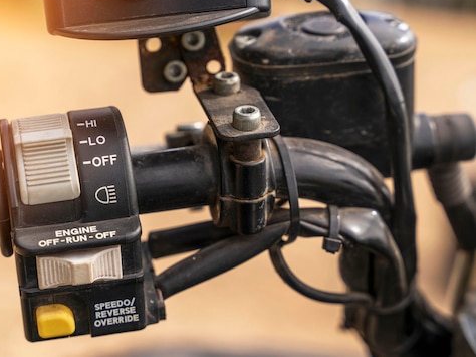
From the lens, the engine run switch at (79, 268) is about 0.466 metres away.
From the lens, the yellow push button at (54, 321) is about 0.477 metres away.
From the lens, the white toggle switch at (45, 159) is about 0.465 metres away.
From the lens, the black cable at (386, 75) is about 0.522 metres away.
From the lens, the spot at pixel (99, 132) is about 0.477 metres away.
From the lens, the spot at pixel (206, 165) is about 0.492 metres away.
